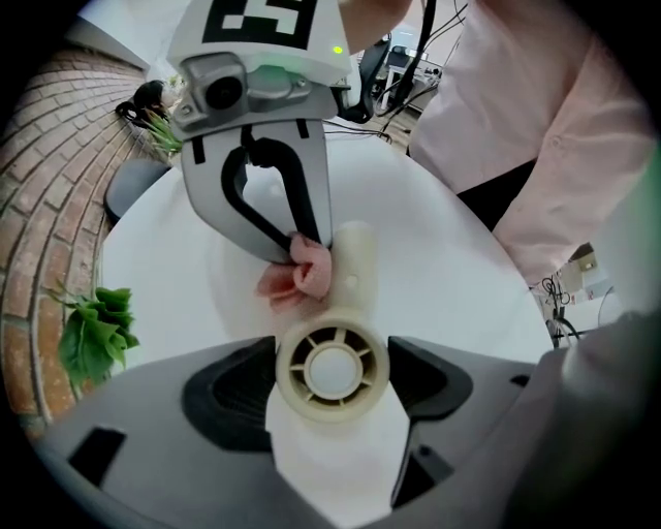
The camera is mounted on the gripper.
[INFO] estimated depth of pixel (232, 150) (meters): 0.067
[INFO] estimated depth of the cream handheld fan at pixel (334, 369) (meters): 0.085
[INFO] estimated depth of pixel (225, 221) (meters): 0.079
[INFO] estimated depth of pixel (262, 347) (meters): 0.078
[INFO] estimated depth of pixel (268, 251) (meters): 0.096
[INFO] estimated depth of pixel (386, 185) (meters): 0.183
